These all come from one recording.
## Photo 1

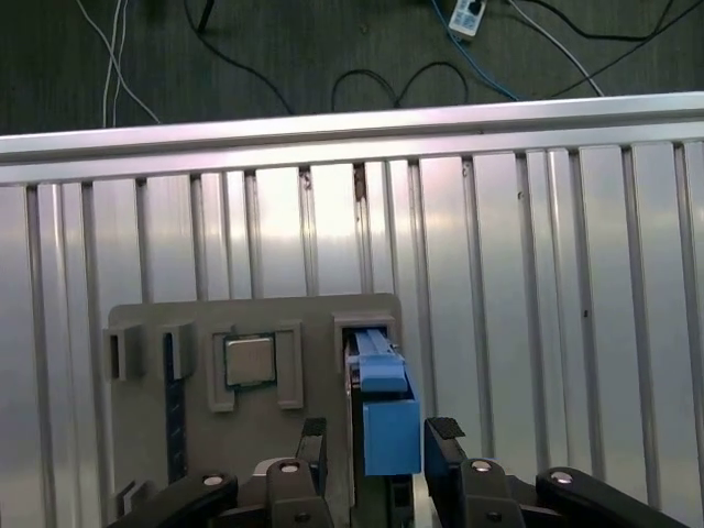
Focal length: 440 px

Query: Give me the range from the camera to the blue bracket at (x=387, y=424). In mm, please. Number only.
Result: 157
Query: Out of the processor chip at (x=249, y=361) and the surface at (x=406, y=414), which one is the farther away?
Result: processor chip at (x=249, y=361)
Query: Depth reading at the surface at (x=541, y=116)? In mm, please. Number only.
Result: 319
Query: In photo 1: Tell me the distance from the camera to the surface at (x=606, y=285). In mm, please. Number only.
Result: 320
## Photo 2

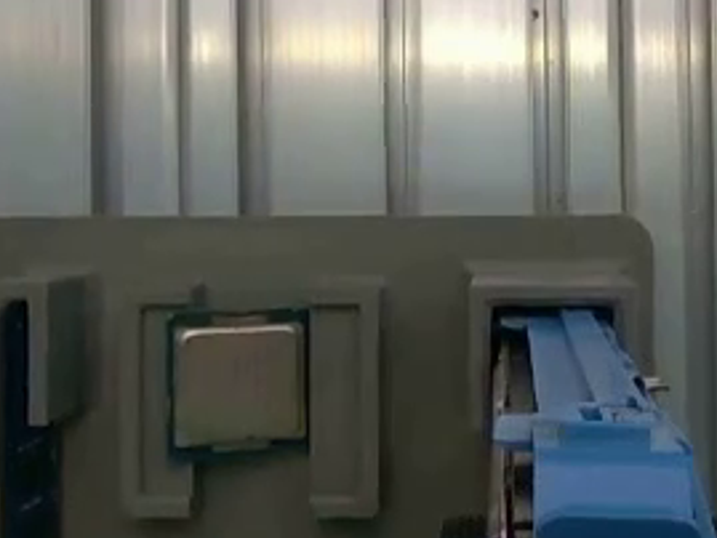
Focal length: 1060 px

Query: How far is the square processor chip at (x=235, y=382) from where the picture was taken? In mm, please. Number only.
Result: 278
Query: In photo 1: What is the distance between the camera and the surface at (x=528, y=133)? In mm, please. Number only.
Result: 320
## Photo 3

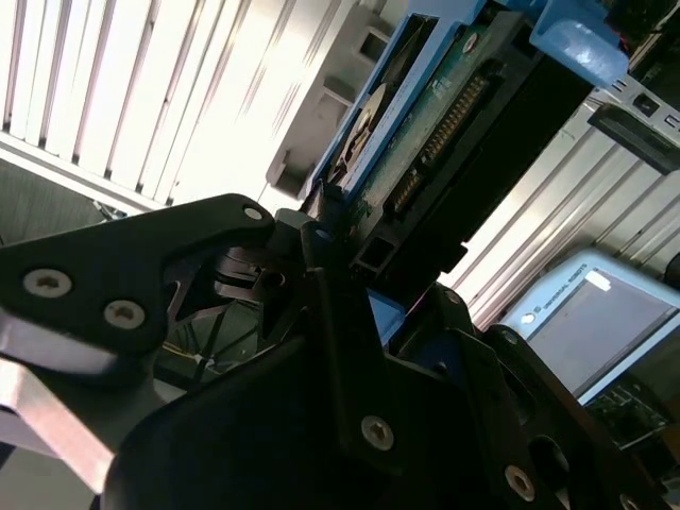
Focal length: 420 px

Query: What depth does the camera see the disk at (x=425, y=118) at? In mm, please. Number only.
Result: 114
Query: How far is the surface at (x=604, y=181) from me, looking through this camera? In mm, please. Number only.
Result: 516
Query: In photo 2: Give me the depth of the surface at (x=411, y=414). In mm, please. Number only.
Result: 279
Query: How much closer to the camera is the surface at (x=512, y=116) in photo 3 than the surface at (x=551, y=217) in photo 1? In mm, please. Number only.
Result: 227
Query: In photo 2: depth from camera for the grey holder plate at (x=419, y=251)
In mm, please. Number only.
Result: 277
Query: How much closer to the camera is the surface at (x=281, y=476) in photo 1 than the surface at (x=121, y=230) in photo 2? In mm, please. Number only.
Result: 181
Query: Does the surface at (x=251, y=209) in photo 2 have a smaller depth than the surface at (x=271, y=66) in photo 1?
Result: Yep.
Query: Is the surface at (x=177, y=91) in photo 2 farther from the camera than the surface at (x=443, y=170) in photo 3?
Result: Yep.
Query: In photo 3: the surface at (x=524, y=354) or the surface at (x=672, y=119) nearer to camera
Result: surface at (x=524, y=354)
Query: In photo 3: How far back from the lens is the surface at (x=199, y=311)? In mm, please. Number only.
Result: 102
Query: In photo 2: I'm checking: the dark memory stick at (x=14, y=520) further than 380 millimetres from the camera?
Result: Nope.
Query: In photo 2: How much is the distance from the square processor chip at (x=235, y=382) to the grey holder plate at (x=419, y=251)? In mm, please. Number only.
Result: 56
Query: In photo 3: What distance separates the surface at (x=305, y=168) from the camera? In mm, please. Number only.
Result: 503
